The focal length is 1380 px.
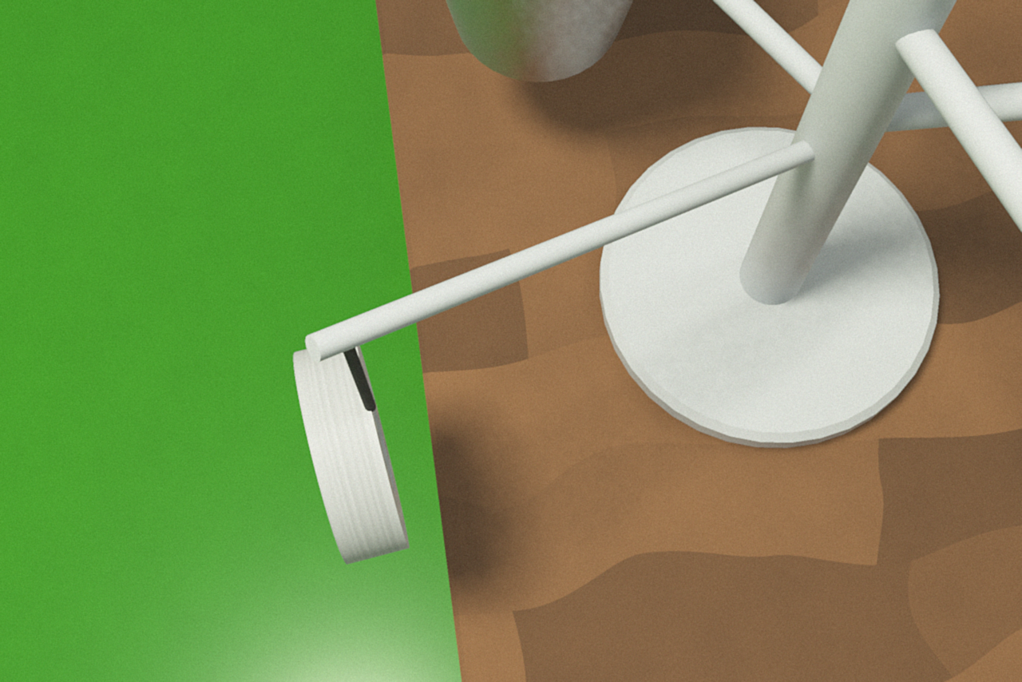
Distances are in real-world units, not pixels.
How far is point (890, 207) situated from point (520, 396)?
0.532 feet

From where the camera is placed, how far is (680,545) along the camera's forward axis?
50.9 centimetres

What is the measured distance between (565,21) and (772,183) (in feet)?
0.449

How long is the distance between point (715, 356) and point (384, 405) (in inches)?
31.86

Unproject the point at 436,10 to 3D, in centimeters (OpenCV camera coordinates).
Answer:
(-3.1, -13.9, 58.1)

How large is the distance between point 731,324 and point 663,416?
0.043 metres

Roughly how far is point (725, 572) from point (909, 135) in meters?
0.197

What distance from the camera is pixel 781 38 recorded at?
0.397 metres

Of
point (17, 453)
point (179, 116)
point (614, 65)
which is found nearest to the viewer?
point (614, 65)

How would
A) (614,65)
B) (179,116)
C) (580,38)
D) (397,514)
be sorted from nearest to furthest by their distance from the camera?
(397,514)
(580,38)
(614,65)
(179,116)

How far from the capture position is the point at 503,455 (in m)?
0.520

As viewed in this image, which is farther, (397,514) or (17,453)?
(17,453)

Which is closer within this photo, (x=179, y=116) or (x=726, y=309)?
(x=726, y=309)

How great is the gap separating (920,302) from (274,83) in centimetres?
100.3

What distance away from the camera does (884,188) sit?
21.21 inches

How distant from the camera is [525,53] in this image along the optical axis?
0.466 meters

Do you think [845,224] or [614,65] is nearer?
[845,224]

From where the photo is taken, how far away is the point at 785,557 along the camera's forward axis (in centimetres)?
50.7

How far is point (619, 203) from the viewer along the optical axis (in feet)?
1.814

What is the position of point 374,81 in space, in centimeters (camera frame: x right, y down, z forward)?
(-14.0, -26.5, 141.0)

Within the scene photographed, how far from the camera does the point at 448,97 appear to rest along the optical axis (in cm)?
56.8

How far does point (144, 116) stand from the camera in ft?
4.589

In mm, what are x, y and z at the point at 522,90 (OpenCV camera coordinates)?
(5, -103, 569)
